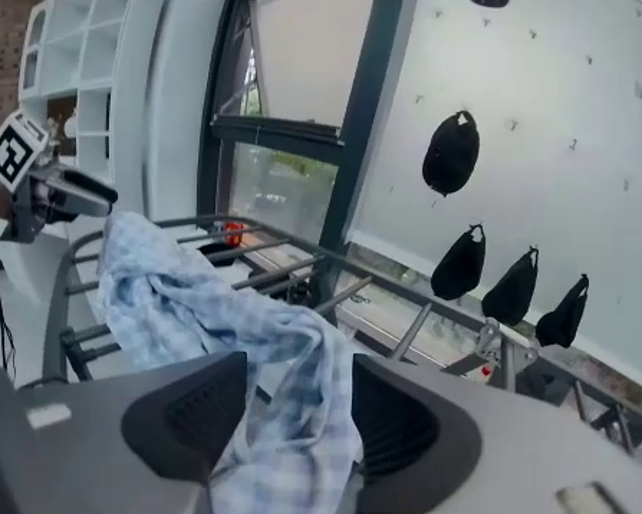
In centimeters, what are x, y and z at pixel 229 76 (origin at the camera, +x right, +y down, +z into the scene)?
(-47.6, -96.7, 88.8)

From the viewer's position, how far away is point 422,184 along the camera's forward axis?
63.5 centimetres

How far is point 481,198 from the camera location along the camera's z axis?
1.818ft

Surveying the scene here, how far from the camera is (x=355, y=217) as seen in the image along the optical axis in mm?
754

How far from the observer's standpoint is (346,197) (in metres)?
0.688

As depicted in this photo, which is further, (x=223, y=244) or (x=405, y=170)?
(x=223, y=244)

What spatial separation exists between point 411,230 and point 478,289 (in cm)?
29.3

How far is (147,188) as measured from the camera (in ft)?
3.325

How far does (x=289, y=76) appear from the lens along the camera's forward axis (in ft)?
2.553

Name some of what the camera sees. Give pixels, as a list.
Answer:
- cloth (272,465)

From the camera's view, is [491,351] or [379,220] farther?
[379,220]

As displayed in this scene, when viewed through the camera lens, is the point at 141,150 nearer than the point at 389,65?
No

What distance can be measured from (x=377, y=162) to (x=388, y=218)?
7.62 inches

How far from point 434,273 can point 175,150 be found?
51.99 inches

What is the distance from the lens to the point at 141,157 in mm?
955

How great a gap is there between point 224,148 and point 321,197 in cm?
72.5

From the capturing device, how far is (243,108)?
1.043 m

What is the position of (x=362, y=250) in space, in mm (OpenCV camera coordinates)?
(160, -25, 825)
